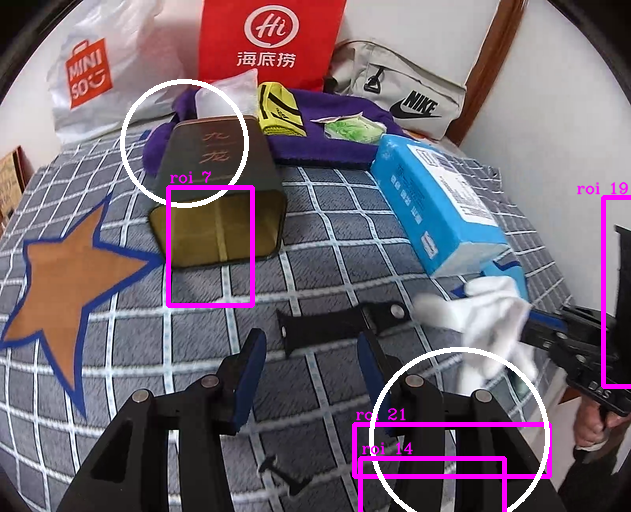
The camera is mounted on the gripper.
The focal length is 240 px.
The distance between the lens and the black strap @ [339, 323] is 156 mm.
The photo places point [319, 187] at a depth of 231 mm.
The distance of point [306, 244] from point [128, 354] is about 150 mm.
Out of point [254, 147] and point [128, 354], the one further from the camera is point [254, 147].
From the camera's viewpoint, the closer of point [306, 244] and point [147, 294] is point [147, 294].
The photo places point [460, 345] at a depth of 164 mm.
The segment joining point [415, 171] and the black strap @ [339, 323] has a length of 153 mm.
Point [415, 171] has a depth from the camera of 194 mm.
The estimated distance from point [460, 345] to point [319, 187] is 194 mm.
